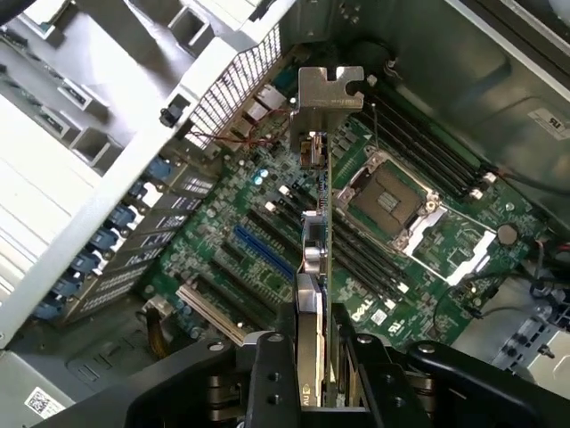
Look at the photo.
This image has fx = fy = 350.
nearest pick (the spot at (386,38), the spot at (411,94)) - the spot at (386,38)
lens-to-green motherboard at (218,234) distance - 35.4 cm
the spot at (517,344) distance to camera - 35.4 cm
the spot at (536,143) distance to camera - 26.7 cm
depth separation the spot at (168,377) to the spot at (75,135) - 27.2 cm
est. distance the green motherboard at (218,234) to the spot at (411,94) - 23.5 cm
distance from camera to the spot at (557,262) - 34.8 cm
